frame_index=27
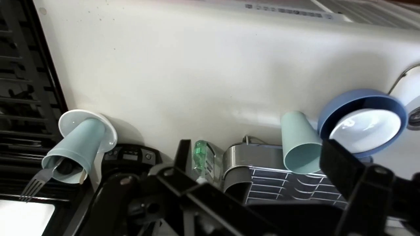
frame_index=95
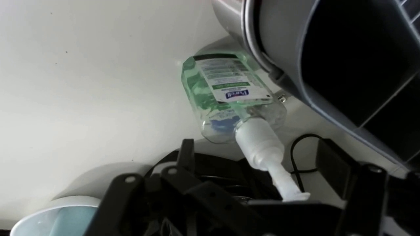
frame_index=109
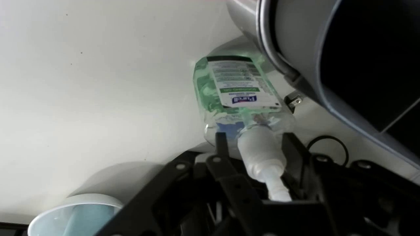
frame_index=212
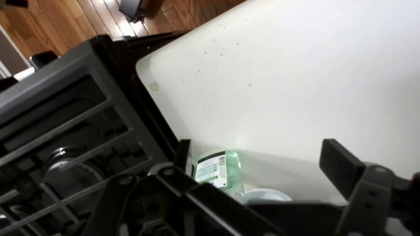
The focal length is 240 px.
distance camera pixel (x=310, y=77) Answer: roughly 332 mm
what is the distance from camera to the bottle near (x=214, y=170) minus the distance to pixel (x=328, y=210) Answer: roughly 228 mm
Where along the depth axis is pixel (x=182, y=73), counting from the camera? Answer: roughly 337 mm
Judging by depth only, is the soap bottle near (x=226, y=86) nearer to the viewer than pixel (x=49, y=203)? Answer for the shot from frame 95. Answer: yes
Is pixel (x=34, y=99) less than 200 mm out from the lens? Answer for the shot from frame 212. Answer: no
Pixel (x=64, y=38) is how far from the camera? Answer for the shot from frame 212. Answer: roughly 1268 mm
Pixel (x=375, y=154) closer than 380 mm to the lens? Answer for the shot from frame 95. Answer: no
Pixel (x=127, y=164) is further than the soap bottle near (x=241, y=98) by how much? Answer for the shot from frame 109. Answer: roughly 137 mm
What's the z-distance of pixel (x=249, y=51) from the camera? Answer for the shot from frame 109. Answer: roughly 256 mm
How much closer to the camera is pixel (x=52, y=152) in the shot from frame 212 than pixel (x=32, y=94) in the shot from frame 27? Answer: 135 mm
